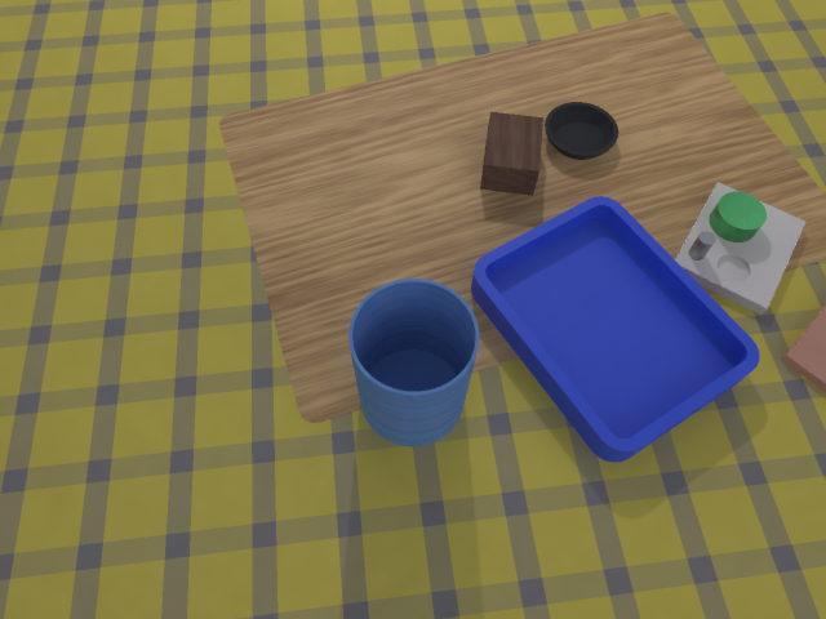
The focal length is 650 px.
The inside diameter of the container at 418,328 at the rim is 7 centimeters.
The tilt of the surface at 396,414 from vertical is 1°.
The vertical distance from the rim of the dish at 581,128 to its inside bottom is 1 centimeter.
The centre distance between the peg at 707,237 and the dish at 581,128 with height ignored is 15 centimeters.
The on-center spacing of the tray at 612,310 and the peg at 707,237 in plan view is 10 centimeters.
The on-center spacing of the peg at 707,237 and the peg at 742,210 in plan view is 5 centimeters.
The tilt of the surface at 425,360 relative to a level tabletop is 1°.
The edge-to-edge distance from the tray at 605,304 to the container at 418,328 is 5 centimeters.
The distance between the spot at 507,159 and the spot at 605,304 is 15 centimeters.
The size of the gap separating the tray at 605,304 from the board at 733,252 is 1 centimeter.
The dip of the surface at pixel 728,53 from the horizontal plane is 0°.
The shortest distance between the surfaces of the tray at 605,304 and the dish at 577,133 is 5 centimeters.
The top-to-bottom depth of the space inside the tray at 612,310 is 2 centimeters.
